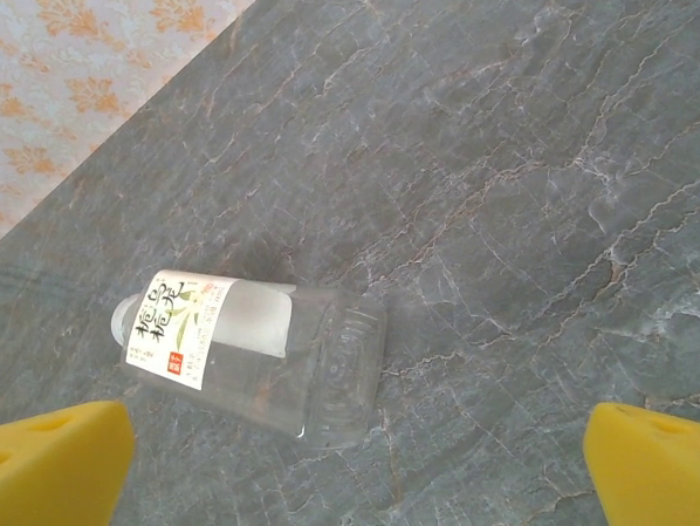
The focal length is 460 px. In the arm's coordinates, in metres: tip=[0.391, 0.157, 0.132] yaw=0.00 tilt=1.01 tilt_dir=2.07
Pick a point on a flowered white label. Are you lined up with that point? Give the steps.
Flowered white label: at (179, 311)
Spot straight below the gripper: (534, 429)
Offset right in the image: about -0.166 m
Offset up in the image: about 0.062 m
Image right, in the arm's axes = (cos(yaw), sin(yaw)) = (cos(0.00), sin(0.00)) = (1.000, 0.000)
Image up, in the arm's axes = (-sin(yaw), cos(yaw)) = (0.000, 1.000)
Move = offset right * image right + offset up * image up = -0.166 * (1.000, 0.000) + 0.062 * (0.000, 1.000) = (-0.166, 0.062) m
Target = tip + move = (0.391, 0.157) + (-0.166, 0.062) = (0.225, 0.219) m
Distance to move = sqrt((-0.166)^2 + 0.062^2) = 0.177 m
Lined up (within 0.02 m)? 0.177 >= 0.02, so no
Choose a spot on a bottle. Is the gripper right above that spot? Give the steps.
Bottle: at (280, 355)
Spot straight below the gripper: (534, 429)
Offset right in the image: about -0.089 m
Offset up in the image: about 0.031 m
Image right, in the arm's axes = (cos(yaw), sin(yaw)) = (cos(0.00), sin(0.00)) = (1.000, 0.000)
Image up, in the arm's axes = (-sin(yaw), cos(yaw)) = (0.000, 1.000)
Move = offset right * image right + offset up * image up = -0.089 * (1.000, 0.000) + 0.031 * (0.000, 1.000) = (-0.089, 0.031) m
Target = tip + move = (0.391, 0.157) + (-0.089, 0.031) = (0.302, 0.188) m
Distance to move = sqrt((-0.089)^2 + 0.031^2) = 0.094 m
Lined up (within 0.02 m)? 0.094 >= 0.02, so no
